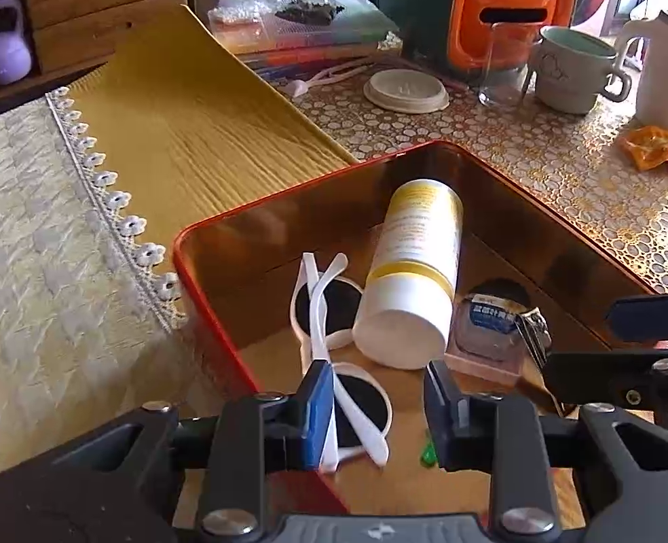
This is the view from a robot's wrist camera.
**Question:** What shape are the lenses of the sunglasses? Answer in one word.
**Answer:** Round

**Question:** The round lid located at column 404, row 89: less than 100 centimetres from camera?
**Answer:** Yes.

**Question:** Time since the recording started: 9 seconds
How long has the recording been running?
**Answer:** 9 seconds

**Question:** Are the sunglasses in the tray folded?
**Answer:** Yes, they are

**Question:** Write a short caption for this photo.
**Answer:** Gripper above a tray of small items

